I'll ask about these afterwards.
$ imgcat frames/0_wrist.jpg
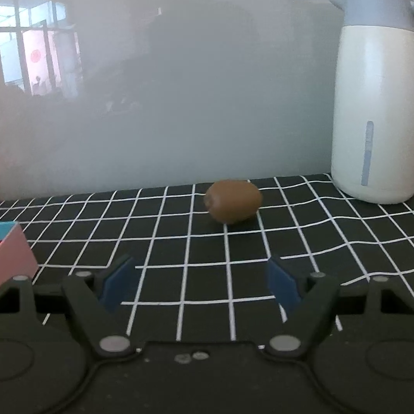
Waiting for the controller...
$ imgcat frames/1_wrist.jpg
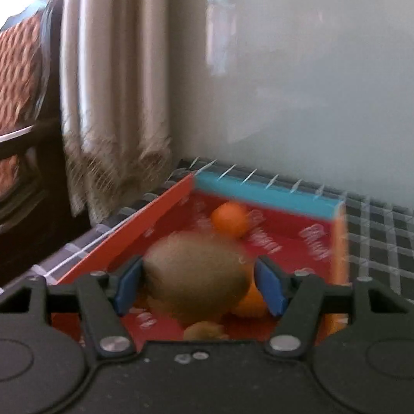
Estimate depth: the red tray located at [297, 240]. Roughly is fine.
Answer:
Approximately 30 cm.
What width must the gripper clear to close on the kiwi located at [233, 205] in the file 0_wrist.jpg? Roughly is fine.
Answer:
The kiwi located at [233, 205] in the file 0_wrist.jpg: about 6 cm.
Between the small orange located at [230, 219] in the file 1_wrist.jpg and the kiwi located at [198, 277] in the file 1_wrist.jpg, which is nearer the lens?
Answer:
I'd say the kiwi.
